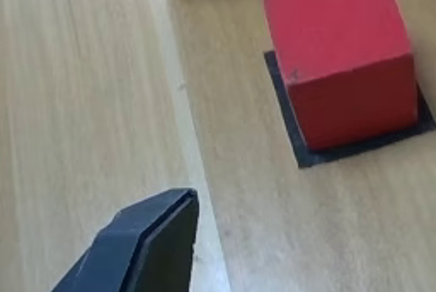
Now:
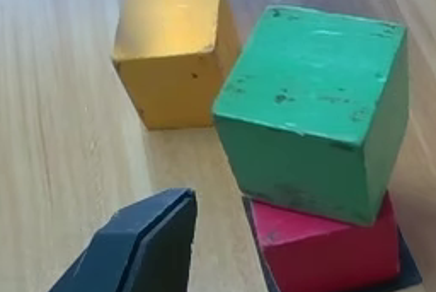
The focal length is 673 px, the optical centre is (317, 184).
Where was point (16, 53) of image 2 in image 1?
out of view
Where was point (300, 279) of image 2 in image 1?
[321, 125]
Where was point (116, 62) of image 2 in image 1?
out of view
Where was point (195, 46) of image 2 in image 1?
out of view
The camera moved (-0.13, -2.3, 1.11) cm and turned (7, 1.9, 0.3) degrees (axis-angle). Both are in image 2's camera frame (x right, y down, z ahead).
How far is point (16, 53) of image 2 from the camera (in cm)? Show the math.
In image 1: out of view, so can't triangulate
Depth ≈ 30.8 cm
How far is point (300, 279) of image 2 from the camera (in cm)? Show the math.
In image 1: (321, 125)
Lens distortion: small
With the camera's turn undone = (321, 125) rotated by (-7, -1.9, -0.3) degrees = (299, 207)
Disparity in y = 207 − 279 = -72 px
Pixels from centre = 207 − 184 = 23 px
Depth = (focal length × move down − pixels from centre × move ahead) / disparity = (673 × (-2.3) − 23 × 1.11) / (-72) = (-1547.9 − 25.53) / (-72) = -1573.43 / (-72) = 21.9 cm
